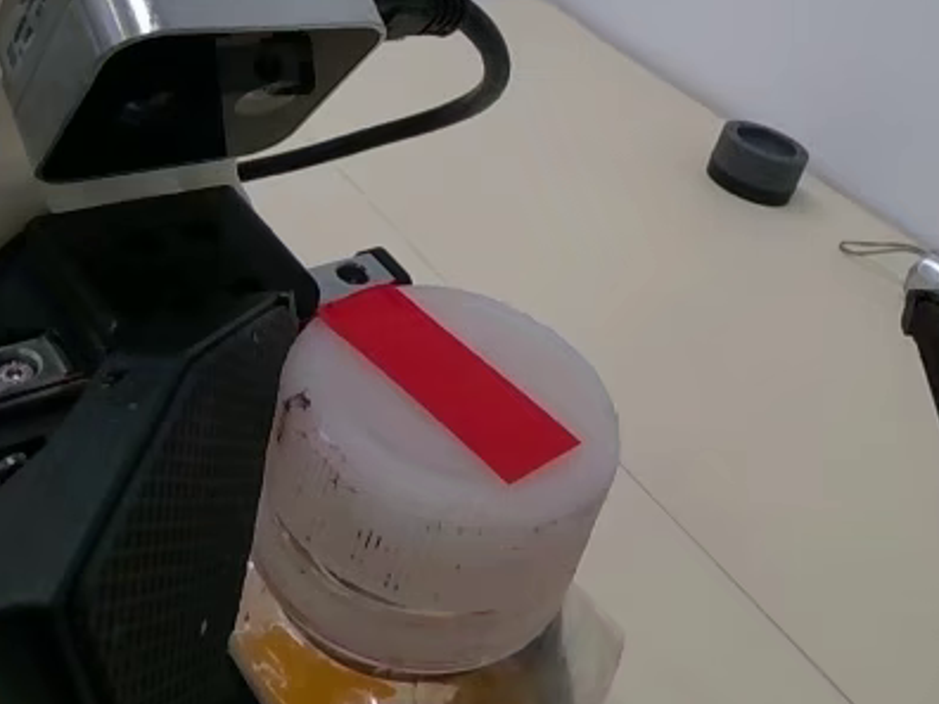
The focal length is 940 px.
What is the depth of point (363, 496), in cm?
10.0
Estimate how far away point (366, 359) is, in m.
0.119
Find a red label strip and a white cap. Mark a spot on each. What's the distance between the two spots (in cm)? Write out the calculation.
Red label strip: at (489, 416), depth ≈ 11.1 cm
White cap: at (411, 562), depth ≈ 10.1 cm
Gap in the image plane ≈ 1.6 cm
Depth gap = 11.1 - 10.1 = 1.0 cm
Total distance = √(gap in the image plane² + depth gap²) = √(1.6² + 1.0²) = 1.9 cm
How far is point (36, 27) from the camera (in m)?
0.112
